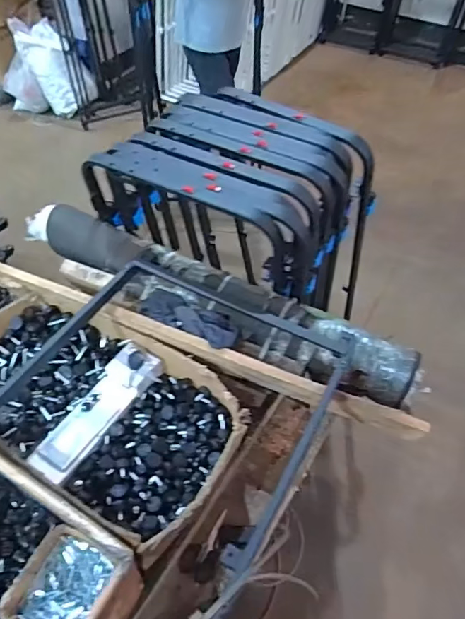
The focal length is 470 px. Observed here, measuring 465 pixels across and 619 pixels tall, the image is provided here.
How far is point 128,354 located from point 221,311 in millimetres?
210

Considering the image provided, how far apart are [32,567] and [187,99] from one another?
1.086m

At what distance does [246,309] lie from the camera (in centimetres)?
95.8

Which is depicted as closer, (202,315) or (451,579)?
(202,315)

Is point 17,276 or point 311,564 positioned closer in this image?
point 17,276

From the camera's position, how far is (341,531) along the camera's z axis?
1512 millimetres

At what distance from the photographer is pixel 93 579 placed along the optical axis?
2.443ft

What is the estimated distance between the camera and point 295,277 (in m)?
0.993

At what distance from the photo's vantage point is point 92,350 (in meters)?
1.025

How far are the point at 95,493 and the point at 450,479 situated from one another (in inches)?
52.18

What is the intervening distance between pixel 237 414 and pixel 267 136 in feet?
2.064

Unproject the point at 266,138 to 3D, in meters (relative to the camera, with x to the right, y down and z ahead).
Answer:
(0.076, -0.382, 1.072)

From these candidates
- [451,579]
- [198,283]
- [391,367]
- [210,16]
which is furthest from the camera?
[210,16]

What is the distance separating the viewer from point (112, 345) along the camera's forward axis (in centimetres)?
102.4

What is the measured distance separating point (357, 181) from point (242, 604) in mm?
1198

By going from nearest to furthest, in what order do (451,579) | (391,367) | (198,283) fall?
(391,367) < (198,283) < (451,579)

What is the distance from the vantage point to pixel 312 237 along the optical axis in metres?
0.994

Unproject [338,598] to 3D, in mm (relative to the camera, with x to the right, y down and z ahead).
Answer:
(315, 862, 1394)

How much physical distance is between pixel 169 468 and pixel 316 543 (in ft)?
2.627

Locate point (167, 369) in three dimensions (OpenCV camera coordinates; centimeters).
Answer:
(-14.0, 13.0, 100.0)

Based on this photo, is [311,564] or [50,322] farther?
[311,564]

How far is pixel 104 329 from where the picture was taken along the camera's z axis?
3.402 feet

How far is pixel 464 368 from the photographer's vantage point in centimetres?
177.6
